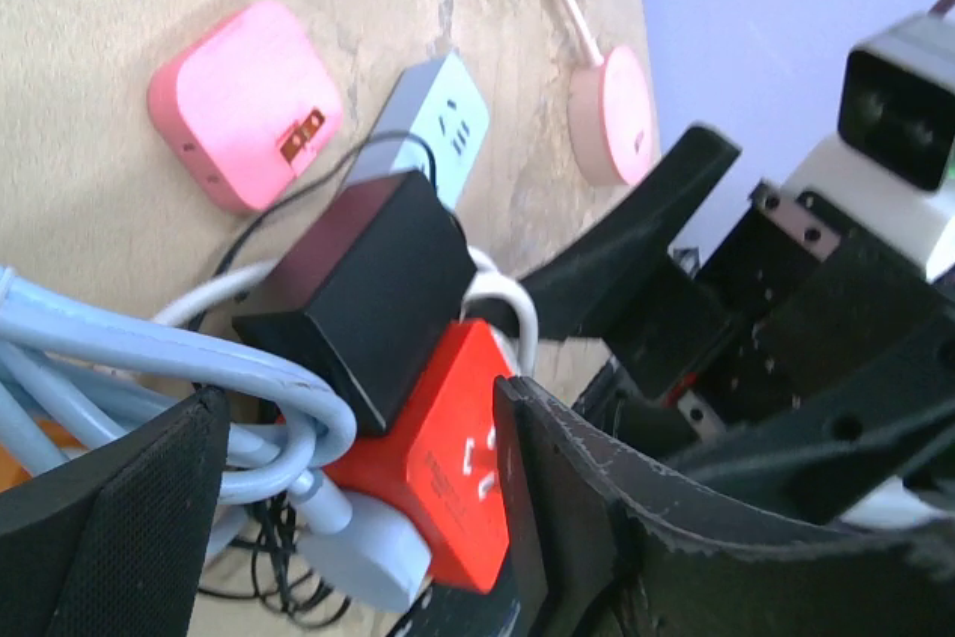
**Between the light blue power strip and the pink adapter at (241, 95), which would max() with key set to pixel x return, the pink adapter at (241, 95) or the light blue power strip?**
The light blue power strip

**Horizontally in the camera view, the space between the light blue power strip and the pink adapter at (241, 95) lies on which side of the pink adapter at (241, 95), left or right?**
Right

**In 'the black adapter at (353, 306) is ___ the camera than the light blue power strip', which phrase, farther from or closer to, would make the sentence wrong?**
Farther from

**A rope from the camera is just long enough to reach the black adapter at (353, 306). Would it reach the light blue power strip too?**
No

